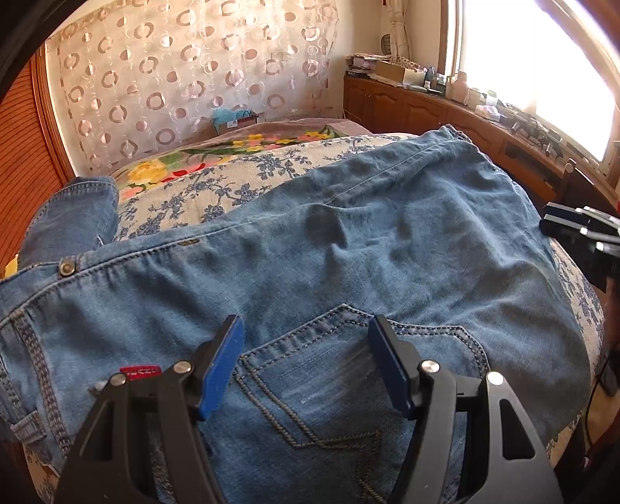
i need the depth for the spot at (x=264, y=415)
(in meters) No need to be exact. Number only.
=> 0.08
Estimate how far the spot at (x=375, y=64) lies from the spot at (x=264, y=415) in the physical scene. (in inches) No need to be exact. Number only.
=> 84
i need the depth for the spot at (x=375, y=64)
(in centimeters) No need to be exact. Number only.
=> 138
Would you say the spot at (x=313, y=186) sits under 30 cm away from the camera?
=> Yes
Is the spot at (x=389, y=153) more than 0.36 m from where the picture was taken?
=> No
